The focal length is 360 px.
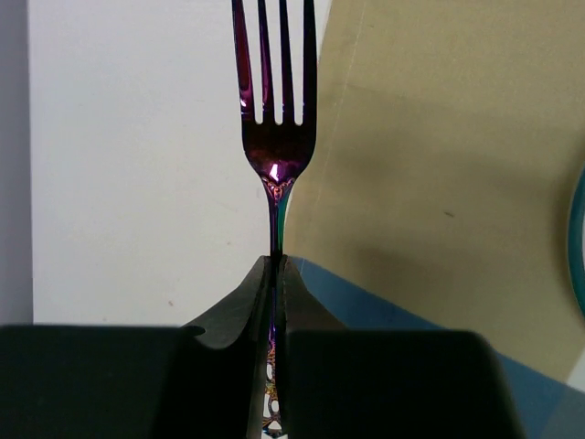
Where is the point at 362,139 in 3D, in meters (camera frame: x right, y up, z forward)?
(0.041, 0.051, 0.213)

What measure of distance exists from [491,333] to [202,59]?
0.865ft

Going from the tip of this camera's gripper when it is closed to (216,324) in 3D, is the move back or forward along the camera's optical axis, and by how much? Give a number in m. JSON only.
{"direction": "back", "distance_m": 0.071}

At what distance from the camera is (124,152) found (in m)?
0.329

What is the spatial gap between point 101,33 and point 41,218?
0.244 meters

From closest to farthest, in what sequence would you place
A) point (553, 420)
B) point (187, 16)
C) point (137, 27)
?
point (553, 420)
point (187, 16)
point (137, 27)

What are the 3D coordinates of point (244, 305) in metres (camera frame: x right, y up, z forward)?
(-0.012, -0.021, 0.091)

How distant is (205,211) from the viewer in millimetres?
292

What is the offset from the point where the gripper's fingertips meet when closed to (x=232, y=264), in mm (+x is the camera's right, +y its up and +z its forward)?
(-42, -15, 139)

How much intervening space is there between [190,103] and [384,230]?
17.8cm

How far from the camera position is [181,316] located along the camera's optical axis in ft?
1.095

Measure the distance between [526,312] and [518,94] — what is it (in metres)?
0.111

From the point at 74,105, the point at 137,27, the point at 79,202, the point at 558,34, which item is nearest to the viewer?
the point at 558,34

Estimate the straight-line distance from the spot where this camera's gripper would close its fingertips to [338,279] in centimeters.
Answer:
9.9

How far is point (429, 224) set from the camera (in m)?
0.203

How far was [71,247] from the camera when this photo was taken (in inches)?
16.18

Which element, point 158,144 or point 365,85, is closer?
point 365,85

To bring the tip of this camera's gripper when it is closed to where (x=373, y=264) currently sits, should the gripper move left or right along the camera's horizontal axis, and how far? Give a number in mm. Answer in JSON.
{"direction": "right", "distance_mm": 57}

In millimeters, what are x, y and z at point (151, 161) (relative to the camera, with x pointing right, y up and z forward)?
(-125, 56, 314)

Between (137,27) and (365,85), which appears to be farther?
(137,27)

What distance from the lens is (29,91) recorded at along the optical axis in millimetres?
393

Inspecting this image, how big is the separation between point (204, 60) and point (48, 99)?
22.6 centimetres

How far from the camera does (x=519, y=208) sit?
0.587 ft

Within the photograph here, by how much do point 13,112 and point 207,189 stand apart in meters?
0.317

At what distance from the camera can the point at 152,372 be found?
0.102ft

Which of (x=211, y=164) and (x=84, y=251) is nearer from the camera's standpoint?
(x=211, y=164)

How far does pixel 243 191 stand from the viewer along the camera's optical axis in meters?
0.268
